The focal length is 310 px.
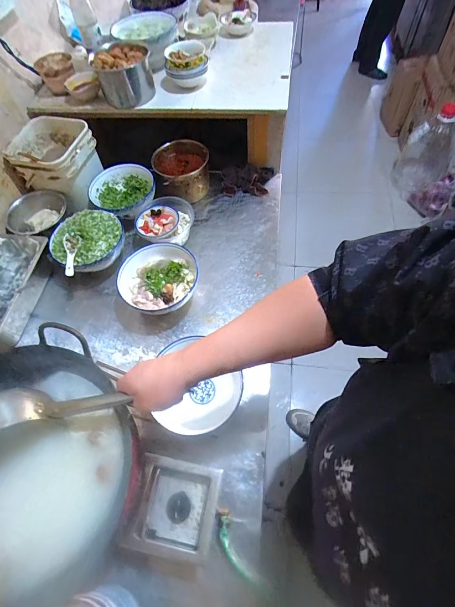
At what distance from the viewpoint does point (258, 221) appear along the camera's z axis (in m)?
0.95

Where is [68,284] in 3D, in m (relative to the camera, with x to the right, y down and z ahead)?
(-0.454, -0.055, 0.882)

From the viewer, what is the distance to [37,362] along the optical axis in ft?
1.84

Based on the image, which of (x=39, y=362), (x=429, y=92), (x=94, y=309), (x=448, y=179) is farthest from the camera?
(x=448, y=179)

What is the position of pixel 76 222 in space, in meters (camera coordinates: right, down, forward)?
(-0.416, -0.224, 0.851)

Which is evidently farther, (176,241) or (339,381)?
(339,381)

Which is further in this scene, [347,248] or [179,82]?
[179,82]

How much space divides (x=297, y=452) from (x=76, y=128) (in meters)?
1.47

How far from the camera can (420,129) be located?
6.040 ft

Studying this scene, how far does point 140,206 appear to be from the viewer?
3.035 feet

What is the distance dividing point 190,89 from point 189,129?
11.2 cm

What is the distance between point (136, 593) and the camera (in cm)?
51.7

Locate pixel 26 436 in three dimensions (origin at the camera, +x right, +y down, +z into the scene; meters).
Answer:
(-0.332, 0.219, 0.508)

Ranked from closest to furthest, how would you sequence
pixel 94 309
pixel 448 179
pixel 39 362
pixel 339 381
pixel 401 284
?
1. pixel 401 284
2. pixel 39 362
3. pixel 94 309
4. pixel 339 381
5. pixel 448 179

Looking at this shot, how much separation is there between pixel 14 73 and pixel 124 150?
36.1cm

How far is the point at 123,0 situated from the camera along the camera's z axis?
1563 mm

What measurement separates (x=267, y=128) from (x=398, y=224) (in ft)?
6.21

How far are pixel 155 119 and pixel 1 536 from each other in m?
1.07

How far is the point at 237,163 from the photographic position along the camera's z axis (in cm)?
116.7

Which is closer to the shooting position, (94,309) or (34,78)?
(94,309)

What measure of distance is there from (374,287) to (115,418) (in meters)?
0.45

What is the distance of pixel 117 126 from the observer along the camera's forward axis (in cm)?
104.2

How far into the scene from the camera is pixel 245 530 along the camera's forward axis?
0.58 metres
